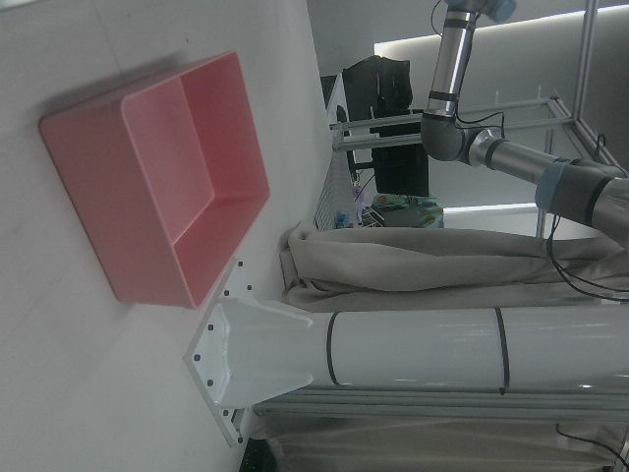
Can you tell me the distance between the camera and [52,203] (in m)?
0.447

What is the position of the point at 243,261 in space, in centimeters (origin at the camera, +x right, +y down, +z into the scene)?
(-14.5, 5.4, 89.4)

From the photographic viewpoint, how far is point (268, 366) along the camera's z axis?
746 millimetres

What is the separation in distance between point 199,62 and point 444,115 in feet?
2.766

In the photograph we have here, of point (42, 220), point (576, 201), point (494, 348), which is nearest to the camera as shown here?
point (42, 220)

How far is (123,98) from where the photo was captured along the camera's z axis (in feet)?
1.331

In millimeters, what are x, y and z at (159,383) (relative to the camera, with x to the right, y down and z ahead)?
(-209, 198, 603)

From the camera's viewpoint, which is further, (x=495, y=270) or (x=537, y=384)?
(x=495, y=270)

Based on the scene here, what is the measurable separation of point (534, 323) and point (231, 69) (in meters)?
0.586

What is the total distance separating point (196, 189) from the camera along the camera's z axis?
72.9 cm

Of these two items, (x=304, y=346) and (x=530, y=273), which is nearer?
(x=304, y=346)

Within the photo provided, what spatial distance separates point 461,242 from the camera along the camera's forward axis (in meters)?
1.124

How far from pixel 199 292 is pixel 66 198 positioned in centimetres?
17.3

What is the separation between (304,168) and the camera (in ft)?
4.593

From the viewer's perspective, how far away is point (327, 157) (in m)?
1.762

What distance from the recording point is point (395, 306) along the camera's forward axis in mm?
1072

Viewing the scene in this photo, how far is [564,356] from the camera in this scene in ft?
2.106

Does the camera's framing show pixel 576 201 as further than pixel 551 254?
No

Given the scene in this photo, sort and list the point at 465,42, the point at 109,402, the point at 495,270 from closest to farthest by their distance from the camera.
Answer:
the point at 109,402, the point at 495,270, the point at 465,42

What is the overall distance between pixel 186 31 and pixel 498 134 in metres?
0.947

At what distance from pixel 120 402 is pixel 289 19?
117.1 centimetres

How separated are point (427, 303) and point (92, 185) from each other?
2.661 feet

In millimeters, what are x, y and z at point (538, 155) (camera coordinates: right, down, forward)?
(578, -204, 1185)
